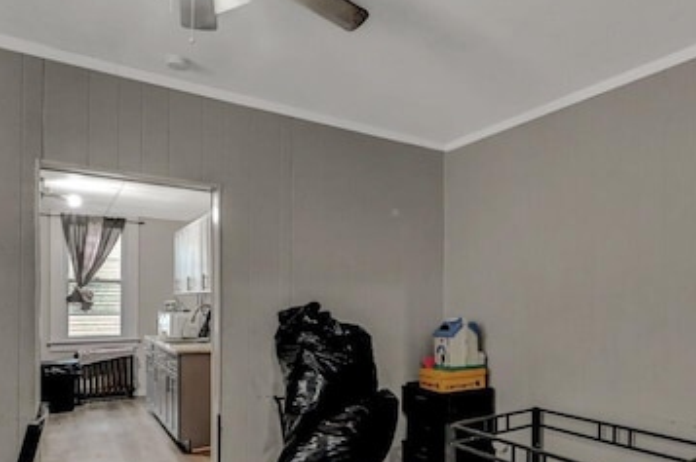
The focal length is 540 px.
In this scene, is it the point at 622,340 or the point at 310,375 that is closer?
the point at 622,340

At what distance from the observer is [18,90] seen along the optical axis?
9.76 ft

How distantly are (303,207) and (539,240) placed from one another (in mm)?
1517

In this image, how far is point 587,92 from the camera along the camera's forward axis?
9.66 ft

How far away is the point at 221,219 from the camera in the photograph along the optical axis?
334 cm

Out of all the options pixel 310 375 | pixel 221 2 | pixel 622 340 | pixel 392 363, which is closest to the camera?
pixel 221 2

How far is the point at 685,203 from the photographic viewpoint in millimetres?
2360

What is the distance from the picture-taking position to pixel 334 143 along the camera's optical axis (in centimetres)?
374

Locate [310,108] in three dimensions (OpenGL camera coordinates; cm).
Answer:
(-20, 77, -363)

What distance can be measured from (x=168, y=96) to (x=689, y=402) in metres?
3.17

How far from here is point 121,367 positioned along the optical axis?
7.78 metres

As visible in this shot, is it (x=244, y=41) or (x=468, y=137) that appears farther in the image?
(x=468, y=137)

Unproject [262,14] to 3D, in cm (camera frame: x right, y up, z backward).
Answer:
(-33, 91, -251)

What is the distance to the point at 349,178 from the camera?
3767mm

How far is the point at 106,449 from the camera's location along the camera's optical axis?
206 inches

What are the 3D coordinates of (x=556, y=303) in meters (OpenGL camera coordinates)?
(1.26, -0.43, -3.02)

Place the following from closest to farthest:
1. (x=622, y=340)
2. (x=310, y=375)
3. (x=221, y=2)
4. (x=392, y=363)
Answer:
(x=221, y=2) < (x=622, y=340) < (x=310, y=375) < (x=392, y=363)

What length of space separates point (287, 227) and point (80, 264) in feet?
17.9

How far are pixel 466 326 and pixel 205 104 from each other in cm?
212

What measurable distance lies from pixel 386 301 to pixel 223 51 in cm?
184

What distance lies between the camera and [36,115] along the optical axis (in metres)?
3.00

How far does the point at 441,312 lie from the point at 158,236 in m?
5.57

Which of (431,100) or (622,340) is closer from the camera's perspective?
(622,340)
